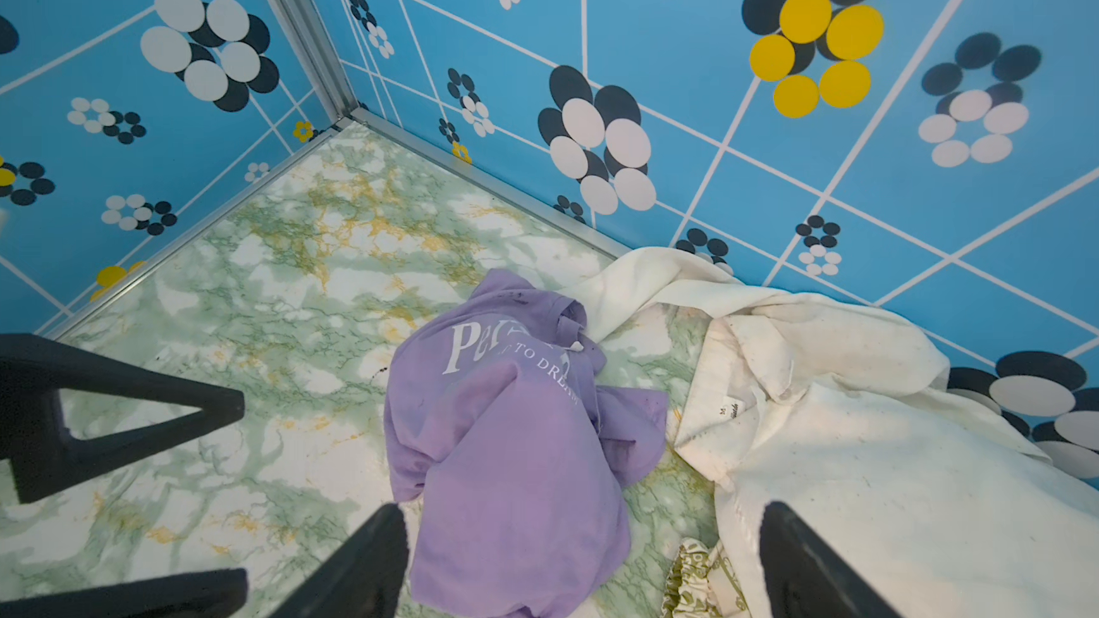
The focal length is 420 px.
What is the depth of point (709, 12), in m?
0.329
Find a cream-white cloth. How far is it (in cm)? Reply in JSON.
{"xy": [1013, 563], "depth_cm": 27.4}
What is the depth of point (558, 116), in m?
0.489
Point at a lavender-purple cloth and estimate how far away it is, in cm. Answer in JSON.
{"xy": [520, 444], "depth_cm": 28.7}
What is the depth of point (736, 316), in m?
0.470
